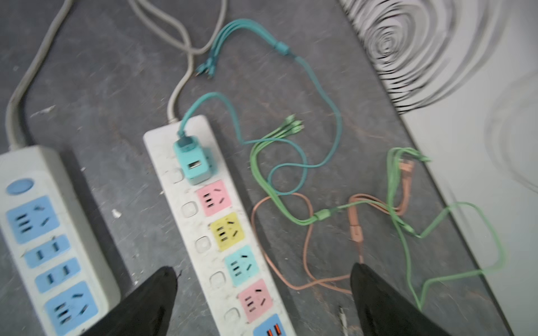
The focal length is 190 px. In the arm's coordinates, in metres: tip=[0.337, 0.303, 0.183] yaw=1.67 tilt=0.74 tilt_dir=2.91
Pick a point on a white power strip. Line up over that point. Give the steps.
White power strip: pixel (157, 139)
Spot straight below the gripper: (227, 237)
Offset right in the picture: about -0.089 m
Offset up in the picture: about 0.109 m
Picture right, in the arm's axes = (cos(yaw), sin(yaw)) = (cos(1.67), sin(1.67)) = (-0.099, 0.995)
Picture up, in the arm's axes = (-sin(yaw), cos(yaw)) = (-0.995, -0.099)
Move = offset right * picture right + offset up * picture up = -0.089 * (-0.099, 0.995) + 0.109 * (-0.995, -0.099) = (-0.100, -0.099) m
New position = tip + move = (0.337, 0.303) + (-0.100, -0.099) = (0.237, 0.204) m
Length of the move = sqrt((-0.100)^2 + (-0.099)^2) = 0.141 m
Lined up before the move (within 0.02 m)? 0.141 >= 0.02, so no
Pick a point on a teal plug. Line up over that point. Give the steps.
Teal plug: pixel (194, 163)
Spot straight below the gripper: (227, 237)
Offset right in the picture: about -0.042 m
Offset up in the picture: about 0.075 m
Picture right, in the arm's axes = (cos(yaw), sin(yaw)) = (cos(1.67), sin(1.67)) = (-0.099, 0.995)
Picture up, in the arm's axes = (-sin(yaw), cos(yaw)) = (-0.995, -0.099)
Move = offset right * picture right + offset up * picture up = -0.042 * (-0.099, 0.995) + 0.075 * (-0.995, -0.099) = (-0.070, -0.049) m
New position = tip + move = (0.337, 0.303) + (-0.070, -0.049) = (0.267, 0.254) m
Length of the move = sqrt((-0.070)^2 + (-0.049)^2) = 0.085 m
Lined up before the move (within 0.02 m)? 0.085 >= 0.02, so no
